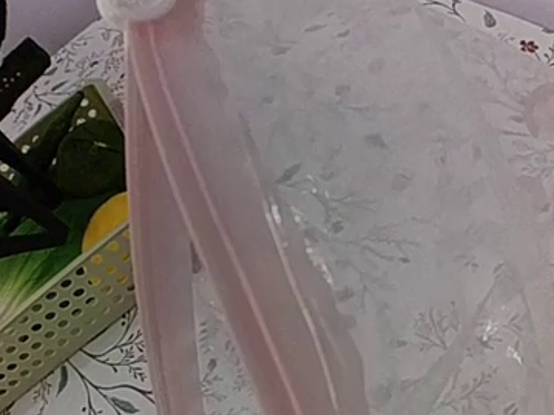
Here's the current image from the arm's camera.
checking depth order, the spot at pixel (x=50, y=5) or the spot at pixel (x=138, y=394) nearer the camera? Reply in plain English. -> Depth-wise, of the spot at pixel (x=50, y=5) and the spot at pixel (x=138, y=394), the nearer is the spot at pixel (x=138, y=394).
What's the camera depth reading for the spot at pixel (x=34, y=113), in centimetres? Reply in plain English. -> Judging by eye, the spot at pixel (x=34, y=113) is 66.8 cm from the camera.
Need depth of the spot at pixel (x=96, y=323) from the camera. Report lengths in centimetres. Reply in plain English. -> From the lens, the spot at pixel (x=96, y=323) is about 38.9 cm away.
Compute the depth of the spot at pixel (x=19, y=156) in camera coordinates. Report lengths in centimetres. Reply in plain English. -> The camera's distance to the spot at pixel (x=19, y=156) comes out to 36.7 cm.
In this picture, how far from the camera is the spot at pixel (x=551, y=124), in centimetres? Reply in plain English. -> Judging by eye, the spot at pixel (x=551, y=124) is 37.6 cm from the camera.
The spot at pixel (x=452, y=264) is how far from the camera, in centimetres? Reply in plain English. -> In camera coordinates, the spot at pixel (x=452, y=264) has a depth of 33.6 cm.
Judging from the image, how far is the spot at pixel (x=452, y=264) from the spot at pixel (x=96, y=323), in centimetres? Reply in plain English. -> The segment joining the spot at pixel (x=452, y=264) and the spot at pixel (x=96, y=323) has a length of 26.9 cm.
